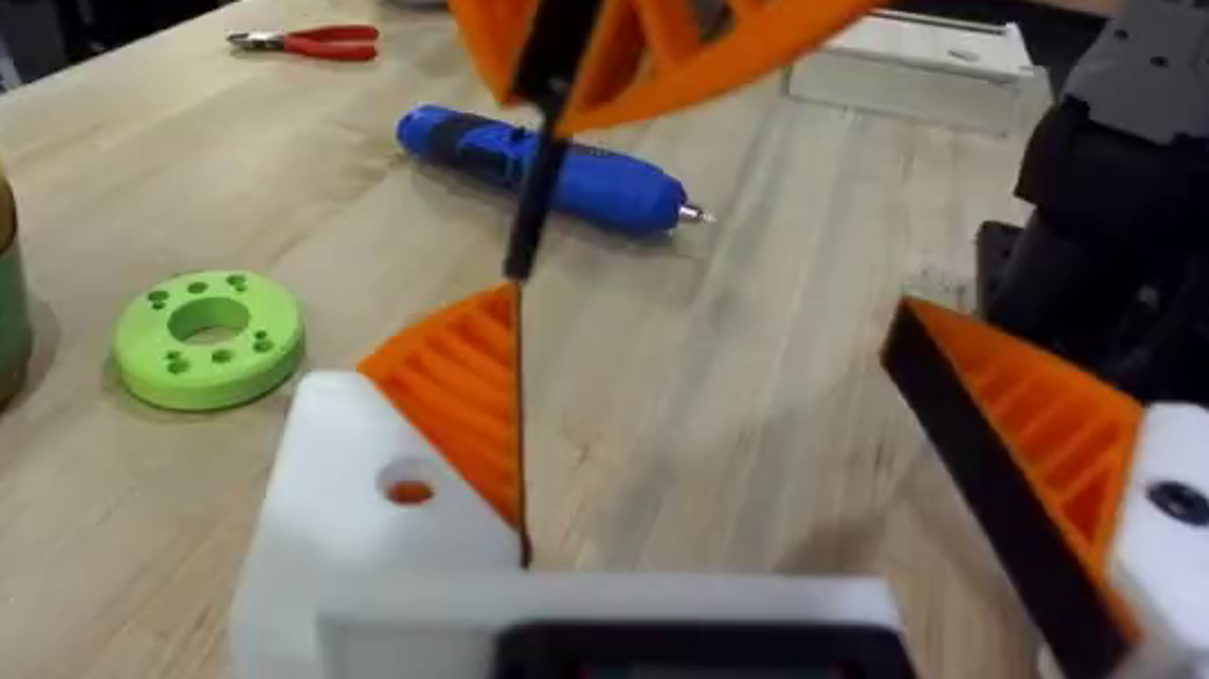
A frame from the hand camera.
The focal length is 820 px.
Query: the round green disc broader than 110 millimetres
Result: No.
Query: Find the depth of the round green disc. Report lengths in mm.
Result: 381 millimetres.
